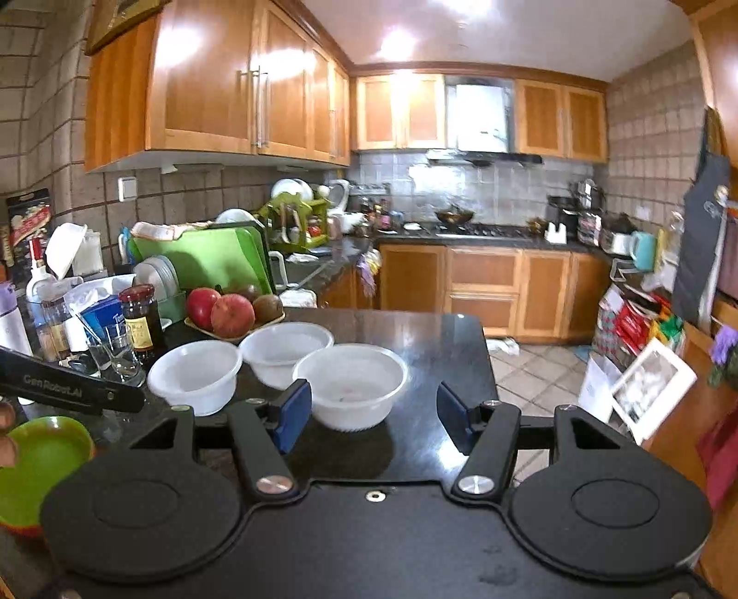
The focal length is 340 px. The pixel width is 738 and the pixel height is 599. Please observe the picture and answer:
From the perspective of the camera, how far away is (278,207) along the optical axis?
1.928m

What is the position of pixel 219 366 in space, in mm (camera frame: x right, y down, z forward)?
(-207, 82, 413)

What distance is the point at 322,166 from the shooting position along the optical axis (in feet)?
8.101

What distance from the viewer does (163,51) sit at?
617 mm

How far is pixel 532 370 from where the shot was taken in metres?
2.312

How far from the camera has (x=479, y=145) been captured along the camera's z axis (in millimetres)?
2455

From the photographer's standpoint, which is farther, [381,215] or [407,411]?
[381,215]

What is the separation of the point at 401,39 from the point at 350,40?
35.2 cm

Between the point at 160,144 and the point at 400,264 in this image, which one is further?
the point at 400,264

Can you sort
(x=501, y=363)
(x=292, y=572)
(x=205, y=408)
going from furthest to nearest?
(x=501, y=363) > (x=205, y=408) > (x=292, y=572)

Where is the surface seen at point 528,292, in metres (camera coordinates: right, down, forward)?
(1.189, -0.094, 2.522)

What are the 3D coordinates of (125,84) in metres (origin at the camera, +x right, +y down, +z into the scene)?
(-0.715, -0.625, 0.618)

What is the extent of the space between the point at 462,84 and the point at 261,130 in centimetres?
193.1

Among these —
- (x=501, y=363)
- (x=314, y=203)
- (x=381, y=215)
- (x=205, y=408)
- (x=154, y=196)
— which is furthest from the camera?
(x=381, y=215)

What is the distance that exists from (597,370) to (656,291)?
584 mm

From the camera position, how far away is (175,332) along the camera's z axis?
60.7 cm

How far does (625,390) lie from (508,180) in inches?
87.48

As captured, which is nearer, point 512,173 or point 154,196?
point 154,196

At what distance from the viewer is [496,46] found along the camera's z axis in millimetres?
1791

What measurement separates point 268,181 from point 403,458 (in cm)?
206.7

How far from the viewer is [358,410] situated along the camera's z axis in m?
0.313

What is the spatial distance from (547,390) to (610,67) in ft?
7.972

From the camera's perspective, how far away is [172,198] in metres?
1.209
